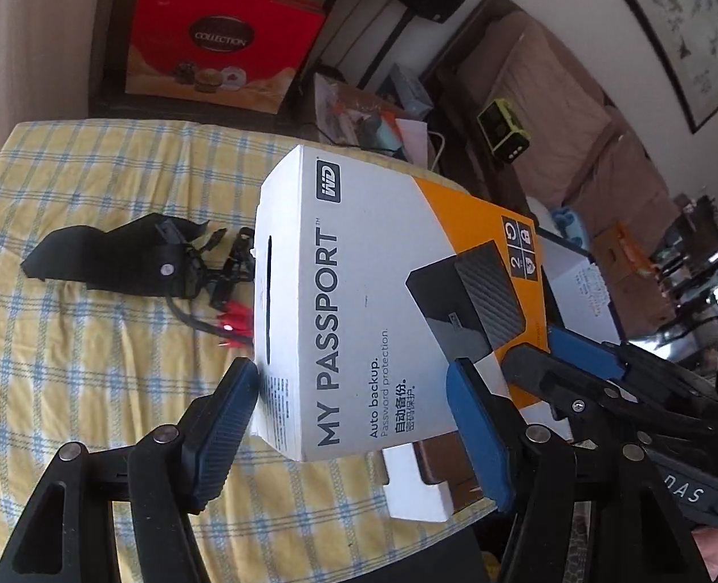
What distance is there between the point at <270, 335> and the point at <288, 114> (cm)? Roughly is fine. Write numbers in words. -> Sixty-eight centimetres.
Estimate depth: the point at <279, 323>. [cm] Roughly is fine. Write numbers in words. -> Ten centimetres.
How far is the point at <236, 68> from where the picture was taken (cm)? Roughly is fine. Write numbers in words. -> Fifty-one centimetres.
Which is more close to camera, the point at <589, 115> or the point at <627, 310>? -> The point at <589, 115>.
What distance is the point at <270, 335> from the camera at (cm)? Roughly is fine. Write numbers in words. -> Eleven centimetres.
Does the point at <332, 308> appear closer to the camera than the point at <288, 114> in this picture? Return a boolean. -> True
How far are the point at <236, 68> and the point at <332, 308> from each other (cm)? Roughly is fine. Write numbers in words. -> Sixty-two centimetres.
